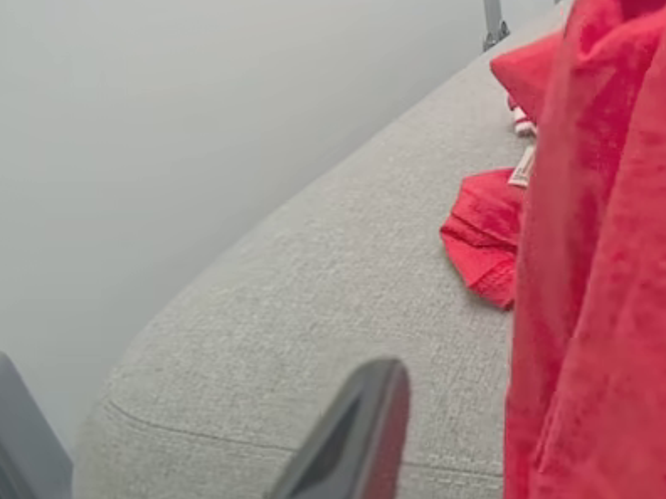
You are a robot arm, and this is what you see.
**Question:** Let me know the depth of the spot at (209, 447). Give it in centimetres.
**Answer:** 36.8 cm.

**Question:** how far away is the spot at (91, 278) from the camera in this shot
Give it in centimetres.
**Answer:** 78.3 cm.

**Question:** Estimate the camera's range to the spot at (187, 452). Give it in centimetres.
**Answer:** 37.4 cm.

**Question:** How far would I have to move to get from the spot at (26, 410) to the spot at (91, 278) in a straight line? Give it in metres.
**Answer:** 0.124 m.

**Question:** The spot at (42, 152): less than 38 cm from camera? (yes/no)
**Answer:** No.

